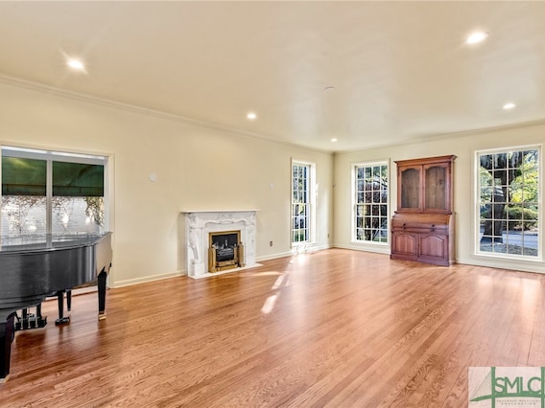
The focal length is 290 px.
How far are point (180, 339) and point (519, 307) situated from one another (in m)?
3.91

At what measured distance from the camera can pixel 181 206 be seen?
5034mm

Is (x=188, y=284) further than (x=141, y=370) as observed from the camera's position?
Yes

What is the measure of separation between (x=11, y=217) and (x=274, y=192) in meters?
4.65

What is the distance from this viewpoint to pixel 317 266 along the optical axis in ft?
19.1

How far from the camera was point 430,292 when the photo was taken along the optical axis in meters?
4.17

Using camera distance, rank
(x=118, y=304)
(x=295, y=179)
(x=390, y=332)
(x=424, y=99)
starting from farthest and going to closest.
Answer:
1. (x=295, y=179)
2. (x=424, y=99)
3. (x=118, y=304)
4. (x=390, y=332)

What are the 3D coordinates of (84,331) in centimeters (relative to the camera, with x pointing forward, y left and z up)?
(276, 185, -126)

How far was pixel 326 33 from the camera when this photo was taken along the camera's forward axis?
2.53 meters

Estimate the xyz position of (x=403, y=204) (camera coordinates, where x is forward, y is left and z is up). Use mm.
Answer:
(6870, -3035, -11)

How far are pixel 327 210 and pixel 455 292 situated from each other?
4315 mm

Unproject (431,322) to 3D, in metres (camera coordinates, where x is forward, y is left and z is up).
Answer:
(3.13, -1.67, -1.25)

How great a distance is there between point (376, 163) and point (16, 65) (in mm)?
7176

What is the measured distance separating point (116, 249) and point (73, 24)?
2.96 meters

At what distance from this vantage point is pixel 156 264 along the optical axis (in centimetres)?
469

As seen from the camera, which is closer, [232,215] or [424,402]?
[424,402]

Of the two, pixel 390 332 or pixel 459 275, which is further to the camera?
pixel 459 275

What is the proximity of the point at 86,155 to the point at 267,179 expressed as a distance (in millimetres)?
3562

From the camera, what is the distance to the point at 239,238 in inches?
229

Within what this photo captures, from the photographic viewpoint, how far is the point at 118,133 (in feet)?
14.0

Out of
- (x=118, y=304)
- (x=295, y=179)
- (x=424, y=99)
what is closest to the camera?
(x=118, y=304)

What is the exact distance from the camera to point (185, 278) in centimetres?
485

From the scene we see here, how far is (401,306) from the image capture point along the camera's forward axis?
3.57m
